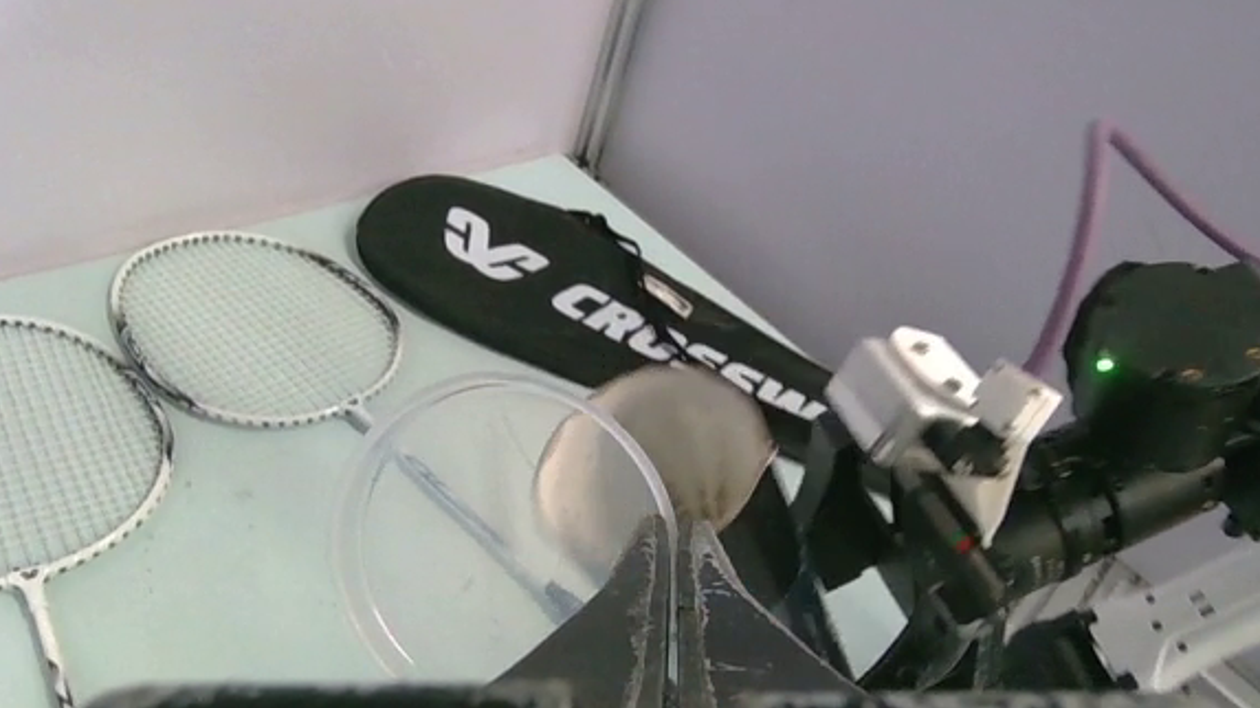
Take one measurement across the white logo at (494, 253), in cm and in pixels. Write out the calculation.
Real size ≈ 9.5 cm
Edge pixels: (446, 224), (527, 273)
Size in the image = √((527 − 446)² + (273 − 224)²) = 95 px
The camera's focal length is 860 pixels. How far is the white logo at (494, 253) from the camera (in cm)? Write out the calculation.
Depth = focal length × real size / size in the image = 860 × 9.5 / 95 = 86.0 cm
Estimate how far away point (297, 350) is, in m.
0.699
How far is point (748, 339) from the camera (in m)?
0.903
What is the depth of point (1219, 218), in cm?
69.9
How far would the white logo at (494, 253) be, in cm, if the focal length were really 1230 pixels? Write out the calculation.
Depth = focal length × real size / size in the image = 1230 × 9.5 / 95 = 123.0 cm
